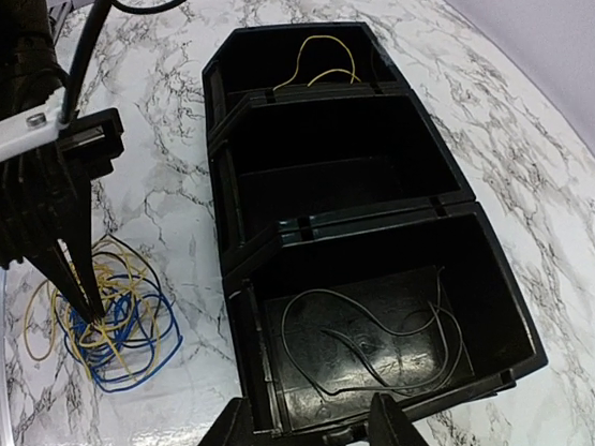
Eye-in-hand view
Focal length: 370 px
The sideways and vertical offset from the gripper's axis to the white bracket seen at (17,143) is 3.8 in to the left and 2.8 in up.
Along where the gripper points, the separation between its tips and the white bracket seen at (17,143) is 1.4 in.
